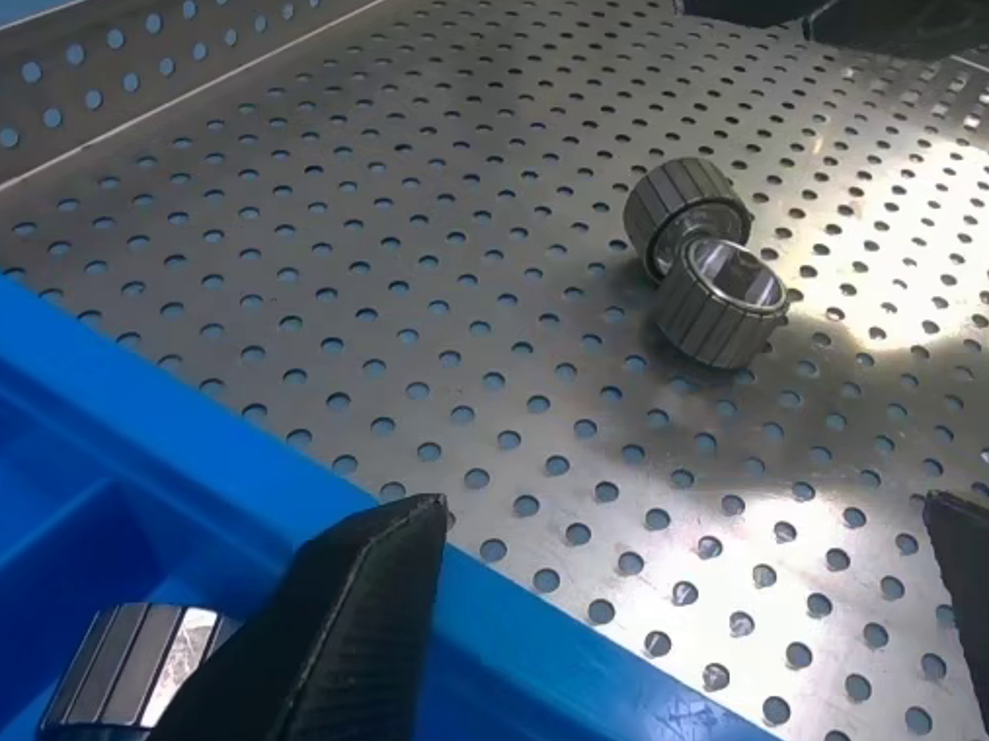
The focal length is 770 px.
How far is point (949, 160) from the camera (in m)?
0.328
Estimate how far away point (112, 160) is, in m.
0.252
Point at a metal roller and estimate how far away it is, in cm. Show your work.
Pixel: (718, 309)
Endpoints: (667, 277), (773, 330)
Apparent span = sqrt((773 - 667)^2 + (330 - 277)^2) = 119 px
Actual span ≈ 3.4 cm
Distance = focal length * actual span / apparent span = 770 * 3.4 / 119 = 22.0 cm
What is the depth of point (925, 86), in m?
0.366
